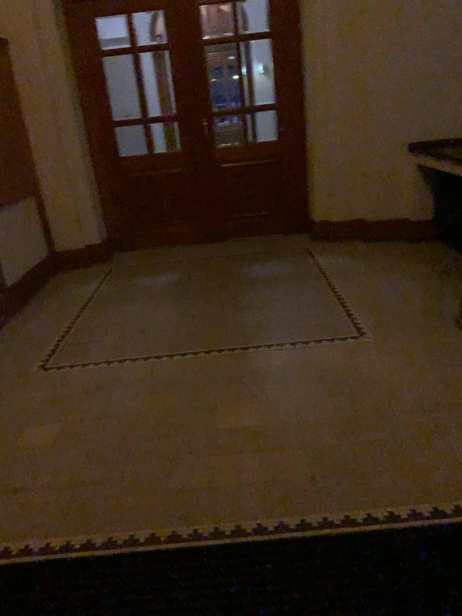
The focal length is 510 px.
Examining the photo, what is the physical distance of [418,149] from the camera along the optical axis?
4848 mm

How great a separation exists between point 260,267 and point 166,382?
2200mm

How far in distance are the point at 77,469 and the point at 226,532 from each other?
0.80 meters

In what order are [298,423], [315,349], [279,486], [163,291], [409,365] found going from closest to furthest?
[279,486]
[298,423]
[409,365]
[315,349]
[163,291]

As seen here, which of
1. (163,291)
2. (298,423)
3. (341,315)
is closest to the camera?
(298,423)

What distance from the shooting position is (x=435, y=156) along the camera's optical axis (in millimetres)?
4684

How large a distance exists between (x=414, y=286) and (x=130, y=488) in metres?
2.77

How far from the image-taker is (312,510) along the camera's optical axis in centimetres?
193

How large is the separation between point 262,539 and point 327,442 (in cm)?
62

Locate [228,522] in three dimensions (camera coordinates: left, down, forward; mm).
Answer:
(5, 824, 1913)

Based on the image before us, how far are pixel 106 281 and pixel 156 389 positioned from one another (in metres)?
2.33

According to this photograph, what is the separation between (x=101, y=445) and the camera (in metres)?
2.45

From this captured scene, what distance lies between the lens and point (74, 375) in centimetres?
318

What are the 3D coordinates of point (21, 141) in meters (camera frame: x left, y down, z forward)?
(1.88, -1.44, 4.63)

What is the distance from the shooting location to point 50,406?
9.36 feet

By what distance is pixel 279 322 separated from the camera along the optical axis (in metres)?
3.62

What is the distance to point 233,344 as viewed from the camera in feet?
11.0

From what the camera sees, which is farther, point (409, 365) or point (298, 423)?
point (409, 365)

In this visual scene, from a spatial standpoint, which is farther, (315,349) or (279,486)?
(315,349)

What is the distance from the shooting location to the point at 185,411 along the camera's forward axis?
105 inches

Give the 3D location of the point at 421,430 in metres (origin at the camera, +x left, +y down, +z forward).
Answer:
(-0.86, 0.58, 2.32)

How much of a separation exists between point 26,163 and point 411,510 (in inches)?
170

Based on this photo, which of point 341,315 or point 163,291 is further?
point 163,291
